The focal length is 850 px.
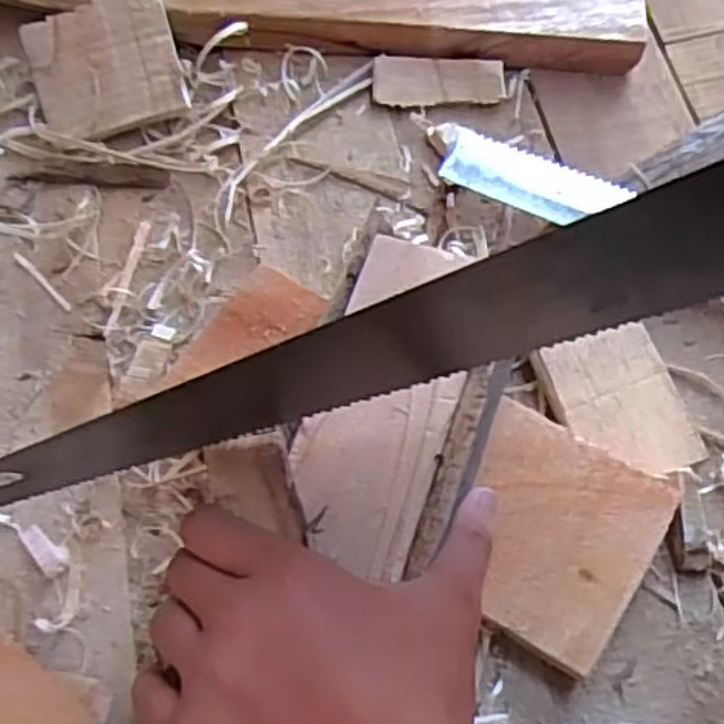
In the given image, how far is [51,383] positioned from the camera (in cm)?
44.6

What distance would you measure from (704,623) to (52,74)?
459 mm

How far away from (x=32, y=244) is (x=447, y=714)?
347mm

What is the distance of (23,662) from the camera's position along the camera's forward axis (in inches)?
14.73

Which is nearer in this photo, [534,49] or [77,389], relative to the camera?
[77,389]

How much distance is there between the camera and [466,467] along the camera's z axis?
0.334 m

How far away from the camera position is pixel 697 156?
475 millimetres

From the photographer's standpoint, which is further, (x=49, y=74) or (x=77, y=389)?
(x=49, y=74)

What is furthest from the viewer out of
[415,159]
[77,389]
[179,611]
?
[415,159]

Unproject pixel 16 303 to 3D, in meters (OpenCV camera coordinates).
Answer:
(-0.184, -0.031, 0.468)

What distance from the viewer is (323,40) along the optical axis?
524 mm

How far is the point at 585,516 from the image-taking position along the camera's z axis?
0.382 m

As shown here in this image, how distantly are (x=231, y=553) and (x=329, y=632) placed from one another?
4.9 centimetres

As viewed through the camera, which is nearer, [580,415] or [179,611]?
[179,611]

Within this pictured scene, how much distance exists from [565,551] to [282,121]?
0.989 ft

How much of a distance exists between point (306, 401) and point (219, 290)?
0.163 meters

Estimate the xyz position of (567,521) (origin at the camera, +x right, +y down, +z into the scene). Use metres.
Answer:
(0.093, 0.072, 0.382)

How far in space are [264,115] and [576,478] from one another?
0.286m

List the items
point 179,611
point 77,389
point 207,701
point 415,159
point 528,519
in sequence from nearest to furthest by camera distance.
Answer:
point 207,701 < point 179,611 < point 528,519 < point 77,389 < point 415,159

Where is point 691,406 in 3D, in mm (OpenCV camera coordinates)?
(169, 23, 429)

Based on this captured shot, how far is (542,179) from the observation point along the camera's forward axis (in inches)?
18.08

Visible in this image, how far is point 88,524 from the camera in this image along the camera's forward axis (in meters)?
0.414

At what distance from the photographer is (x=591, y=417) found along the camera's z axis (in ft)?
1.351
